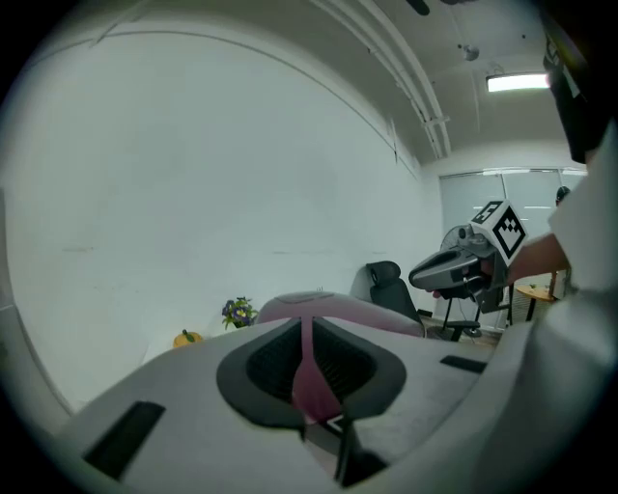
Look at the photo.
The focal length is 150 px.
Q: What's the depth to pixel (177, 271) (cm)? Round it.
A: 37 centimetres
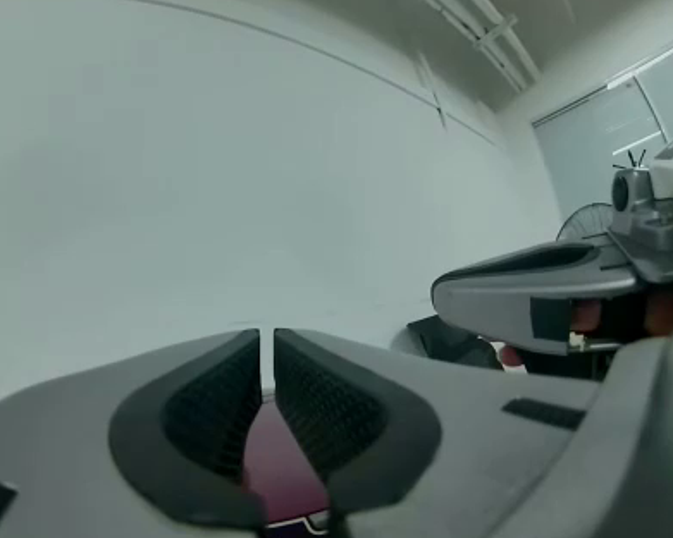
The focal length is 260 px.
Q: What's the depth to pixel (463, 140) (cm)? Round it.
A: 163 centimetres
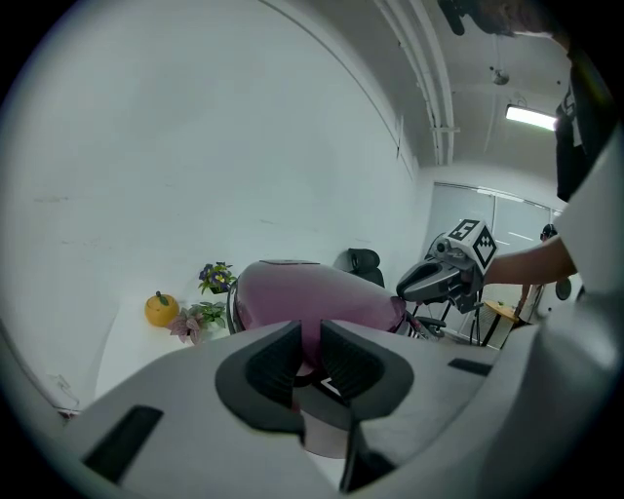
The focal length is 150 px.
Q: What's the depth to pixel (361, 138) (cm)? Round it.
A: 84 centimetres
